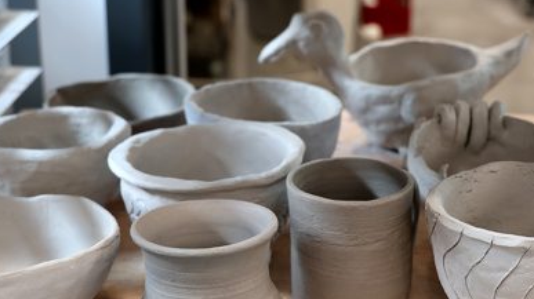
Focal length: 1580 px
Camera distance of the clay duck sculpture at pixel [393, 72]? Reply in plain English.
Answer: The distance between the lens and the clay duck sculpture at pixel [393, 72] is 1273 millimetres.
